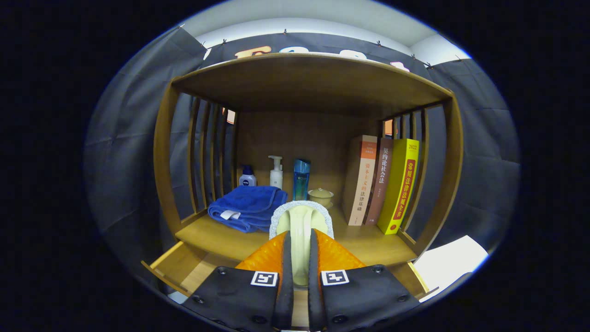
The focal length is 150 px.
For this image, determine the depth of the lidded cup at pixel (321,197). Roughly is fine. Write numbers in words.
Forty-five centimetres.
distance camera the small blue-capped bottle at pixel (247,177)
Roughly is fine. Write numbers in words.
Fifty-one centimetres.
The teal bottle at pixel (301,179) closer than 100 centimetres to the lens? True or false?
True.
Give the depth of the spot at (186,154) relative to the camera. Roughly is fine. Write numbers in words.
Seventy-eight centimetres.
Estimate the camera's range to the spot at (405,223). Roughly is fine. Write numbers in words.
Twenty-eight centimetres.
